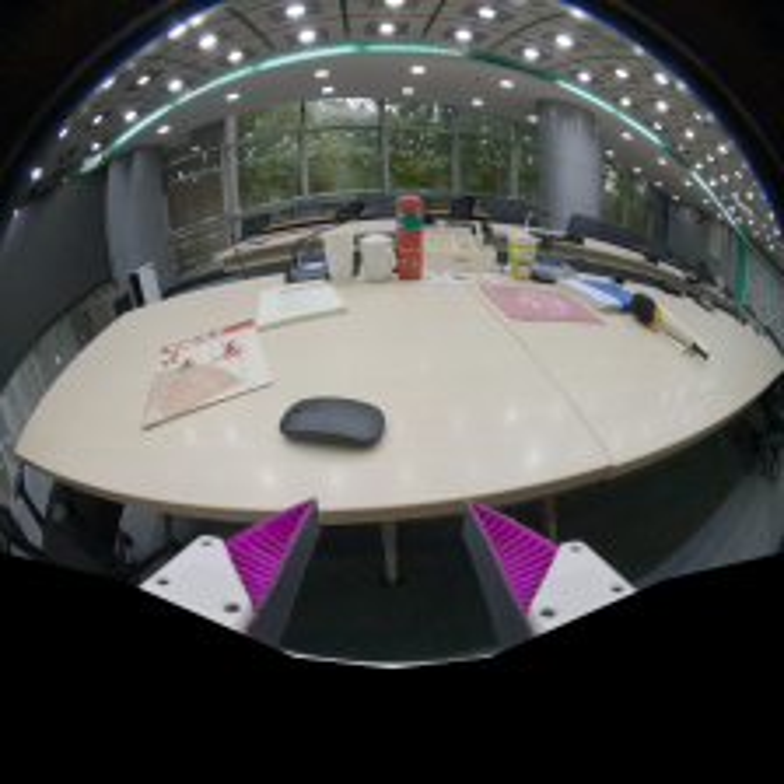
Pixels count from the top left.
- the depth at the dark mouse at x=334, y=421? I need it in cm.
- roughly 30.0 cm
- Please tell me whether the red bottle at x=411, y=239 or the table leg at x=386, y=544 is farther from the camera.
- the table leg
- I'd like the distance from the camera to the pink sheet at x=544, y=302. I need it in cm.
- roughly 63.6 cm
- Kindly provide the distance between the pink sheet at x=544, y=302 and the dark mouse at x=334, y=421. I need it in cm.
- roughly 58.3 cm
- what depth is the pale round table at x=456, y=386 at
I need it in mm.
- roughly 377 mm
